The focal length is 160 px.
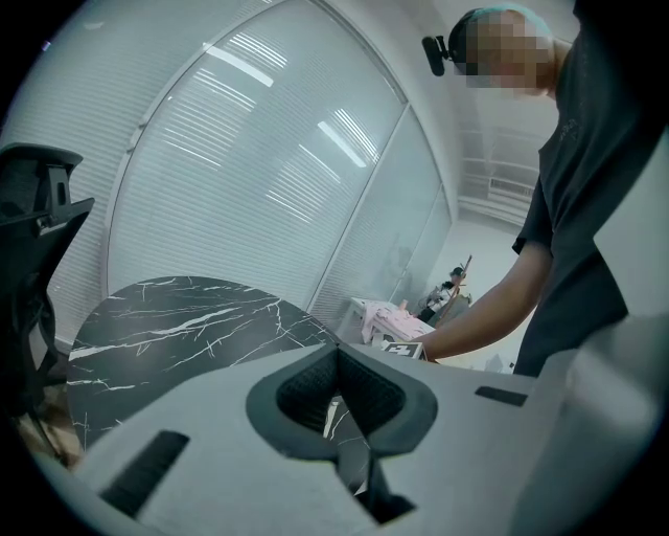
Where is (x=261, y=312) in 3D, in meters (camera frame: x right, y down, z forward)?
(-0.269, 0.171, 0.543)

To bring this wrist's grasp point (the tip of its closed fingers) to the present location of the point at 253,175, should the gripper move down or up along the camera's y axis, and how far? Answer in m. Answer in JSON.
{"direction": "up", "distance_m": 0.420}

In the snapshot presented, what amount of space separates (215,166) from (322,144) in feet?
1.605

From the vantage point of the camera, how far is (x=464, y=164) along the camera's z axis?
186.4 centimetres

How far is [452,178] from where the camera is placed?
5.499 feet

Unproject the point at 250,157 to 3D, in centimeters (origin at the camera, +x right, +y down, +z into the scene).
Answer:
(-33.2, -42.9, 50.8)

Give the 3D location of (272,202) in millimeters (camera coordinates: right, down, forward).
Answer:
(-271, -278, 635)

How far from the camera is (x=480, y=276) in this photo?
1915 mm

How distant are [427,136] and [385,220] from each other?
960 millimetres

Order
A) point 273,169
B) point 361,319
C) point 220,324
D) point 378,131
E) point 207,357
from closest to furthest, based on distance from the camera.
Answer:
1. point 207,357
2. point 220,324
3. point 273,169
4. point 378,131
5. point 361,319

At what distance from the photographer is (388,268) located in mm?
1411

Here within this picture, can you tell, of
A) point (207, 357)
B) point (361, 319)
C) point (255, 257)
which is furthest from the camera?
point (361, 319)

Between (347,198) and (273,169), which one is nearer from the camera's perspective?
(273,169)

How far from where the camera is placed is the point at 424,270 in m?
2.076

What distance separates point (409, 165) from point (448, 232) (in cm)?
179.8

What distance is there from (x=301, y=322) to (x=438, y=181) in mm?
2007

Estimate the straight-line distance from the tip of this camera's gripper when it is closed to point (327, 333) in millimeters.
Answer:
579

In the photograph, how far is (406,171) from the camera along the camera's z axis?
1091mm

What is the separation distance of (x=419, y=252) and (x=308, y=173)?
1581 millimetres

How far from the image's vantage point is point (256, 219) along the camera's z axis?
2.035 ft

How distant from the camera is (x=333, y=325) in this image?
120.7 centimetres

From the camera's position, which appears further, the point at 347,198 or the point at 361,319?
the point at 361,319

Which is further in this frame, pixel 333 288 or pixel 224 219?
pixel 333 288

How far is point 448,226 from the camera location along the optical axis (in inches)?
86.48

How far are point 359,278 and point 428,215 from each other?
3.763ft

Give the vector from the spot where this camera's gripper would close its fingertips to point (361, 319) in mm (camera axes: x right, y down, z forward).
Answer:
(197, 362, 1070)

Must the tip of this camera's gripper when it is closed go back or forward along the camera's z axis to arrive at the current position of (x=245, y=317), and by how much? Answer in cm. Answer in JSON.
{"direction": "forward", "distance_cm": 35.4}
